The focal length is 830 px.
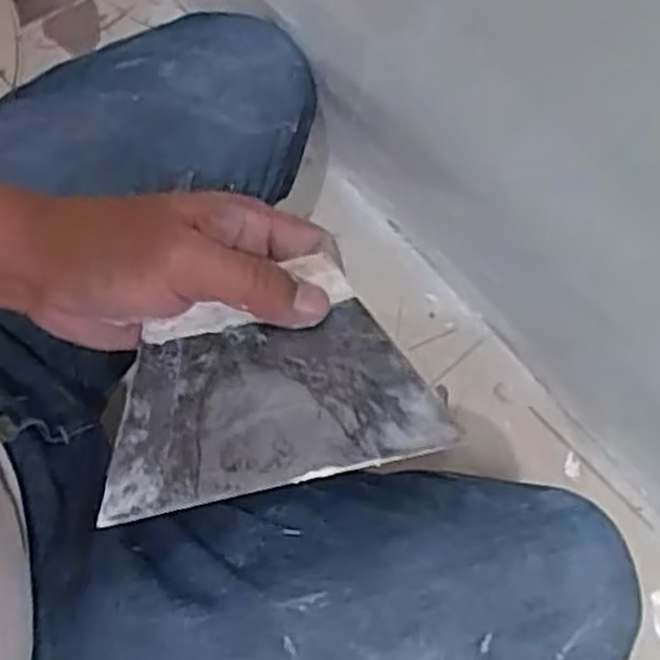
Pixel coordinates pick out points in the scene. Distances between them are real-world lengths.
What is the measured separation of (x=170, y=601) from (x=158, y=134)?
306mm

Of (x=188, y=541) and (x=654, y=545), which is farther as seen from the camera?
(x=654, y=545)

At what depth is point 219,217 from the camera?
344mm

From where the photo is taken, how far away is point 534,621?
46.9 centimetres

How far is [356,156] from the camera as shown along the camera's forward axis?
75.8 cm

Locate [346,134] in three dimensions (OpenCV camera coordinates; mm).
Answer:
(14, -176, 745)

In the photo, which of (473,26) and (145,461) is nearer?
(145,461)

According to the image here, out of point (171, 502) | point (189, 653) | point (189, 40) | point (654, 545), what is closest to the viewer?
point (171, 502)

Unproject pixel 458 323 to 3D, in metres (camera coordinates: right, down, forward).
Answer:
(0.119, -0.007, 0.784)

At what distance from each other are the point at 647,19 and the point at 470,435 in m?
0.441

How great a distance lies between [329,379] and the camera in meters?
0.341

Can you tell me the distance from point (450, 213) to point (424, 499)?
269mm

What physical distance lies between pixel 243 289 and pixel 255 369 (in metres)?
0.034

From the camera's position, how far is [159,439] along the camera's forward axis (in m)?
0.332

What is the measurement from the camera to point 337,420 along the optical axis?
0.333m

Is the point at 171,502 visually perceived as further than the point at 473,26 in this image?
No

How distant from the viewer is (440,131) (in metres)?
0.586

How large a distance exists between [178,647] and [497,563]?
0.591ft

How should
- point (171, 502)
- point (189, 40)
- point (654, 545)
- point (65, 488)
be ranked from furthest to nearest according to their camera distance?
point (654, 545)
point (189, 40)
point (65, 488)
point (171, 502)

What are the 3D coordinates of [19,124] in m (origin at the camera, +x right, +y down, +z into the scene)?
(-0.205, -0.136, 0.535)

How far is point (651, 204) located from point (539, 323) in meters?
0.195

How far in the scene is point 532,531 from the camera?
495 mm

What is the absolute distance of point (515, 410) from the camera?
2.554ft
